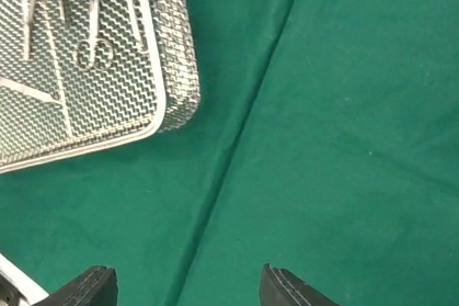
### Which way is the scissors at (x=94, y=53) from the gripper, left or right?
Confirmed: left.

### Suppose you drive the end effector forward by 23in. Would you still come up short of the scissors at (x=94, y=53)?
no

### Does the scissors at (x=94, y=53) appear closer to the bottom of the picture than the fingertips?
No.

